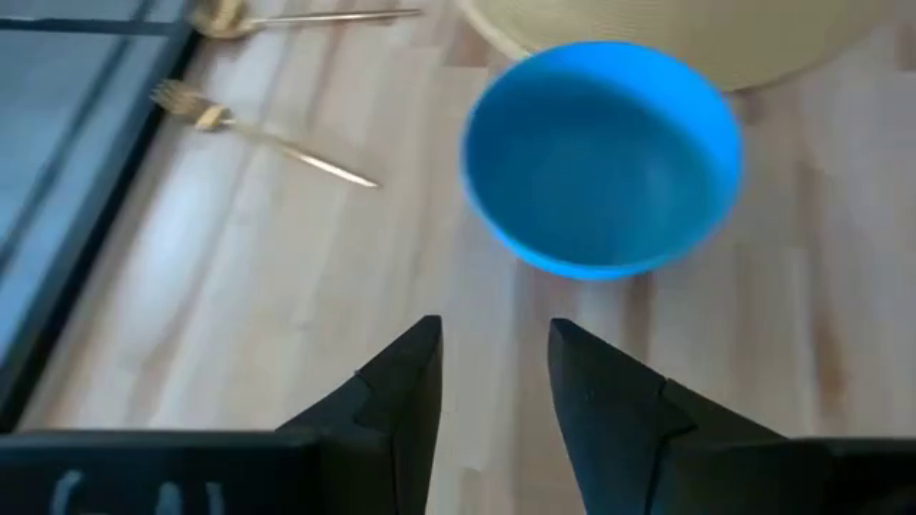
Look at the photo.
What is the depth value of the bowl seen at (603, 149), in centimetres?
roughly 30.1 centimetres

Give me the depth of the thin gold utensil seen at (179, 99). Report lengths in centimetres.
roughly 40.0 centimetres

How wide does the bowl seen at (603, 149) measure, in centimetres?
roughly 14.7 centimetres

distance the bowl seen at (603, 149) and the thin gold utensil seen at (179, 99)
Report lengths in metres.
roughly 0.359 metres

